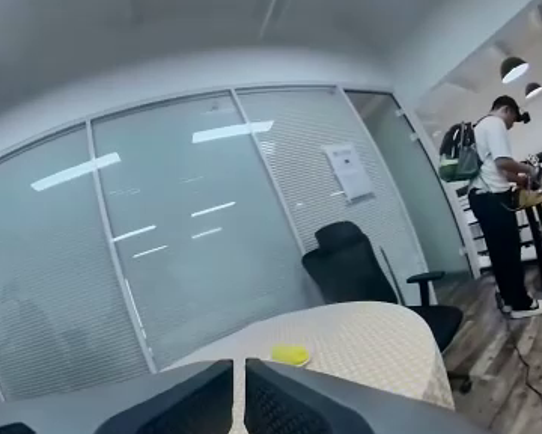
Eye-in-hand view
The camera sees point (213,77) at a depth of 1.71 m.
The camera sees point (65,249) at a depth of 0.99 m.
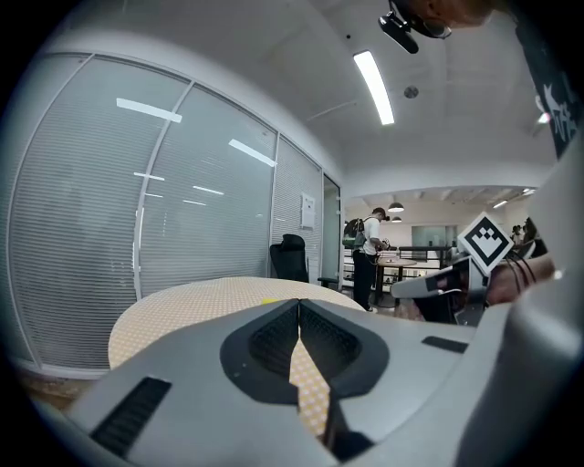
The camera sees point (189,286) at a depth of 0.66 m.
The camera sees point (384,171) at a depth of 2.48 m.
